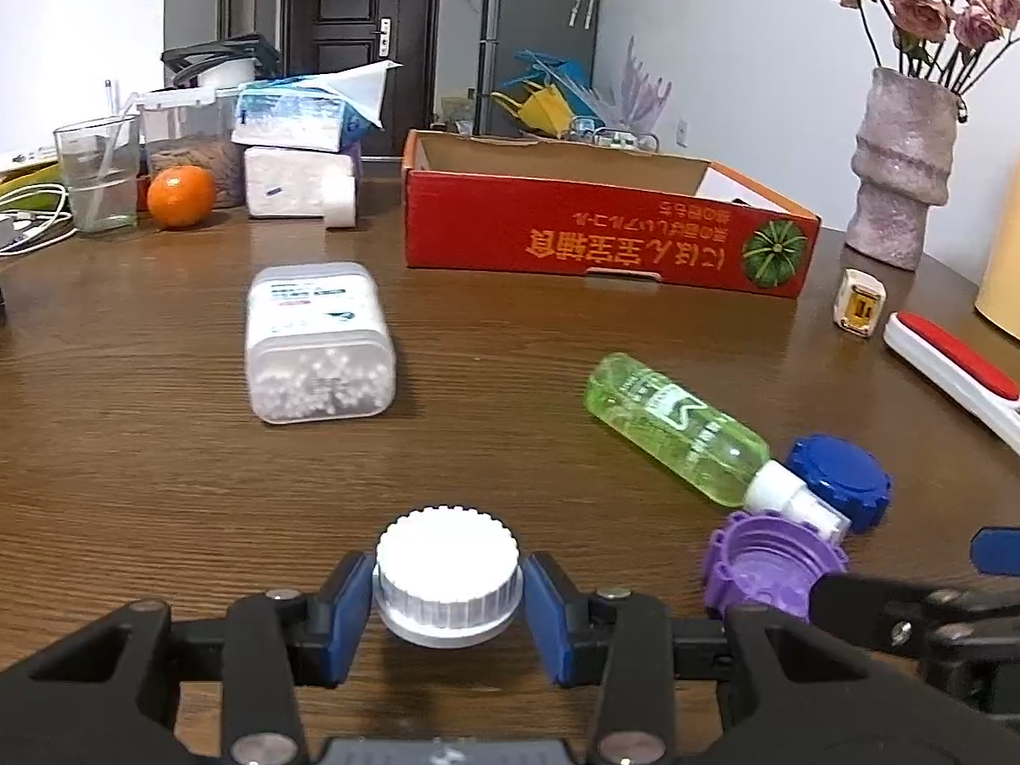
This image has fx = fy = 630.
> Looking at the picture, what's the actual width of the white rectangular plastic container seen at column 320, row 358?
Just about 6.1 centimeters.
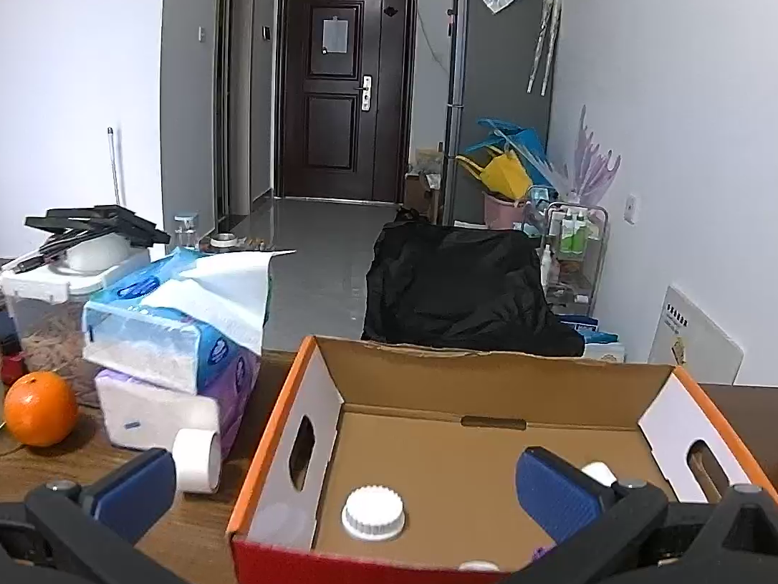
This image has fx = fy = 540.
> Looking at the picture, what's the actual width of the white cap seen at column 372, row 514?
Just about 4.0 centimeters.
